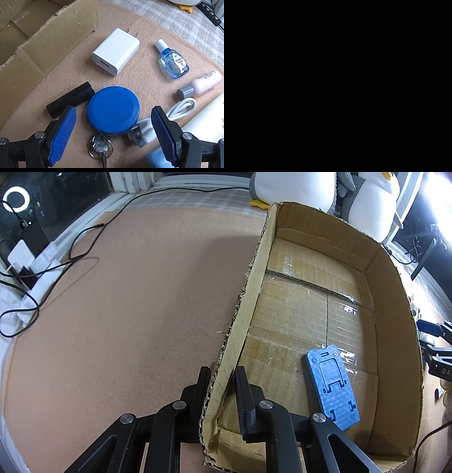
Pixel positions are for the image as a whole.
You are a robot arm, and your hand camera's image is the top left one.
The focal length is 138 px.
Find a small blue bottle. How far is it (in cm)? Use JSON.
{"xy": [172, 62], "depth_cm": 15.3}
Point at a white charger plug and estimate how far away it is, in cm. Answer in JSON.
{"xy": [115, 54], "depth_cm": 14.6}
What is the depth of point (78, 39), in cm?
16.4
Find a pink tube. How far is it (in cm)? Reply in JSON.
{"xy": [199, 86], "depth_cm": 13.8}
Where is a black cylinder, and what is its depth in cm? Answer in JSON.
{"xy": [71, 100], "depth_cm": 12.9}
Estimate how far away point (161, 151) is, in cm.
10.4
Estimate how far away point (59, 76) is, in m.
0.156
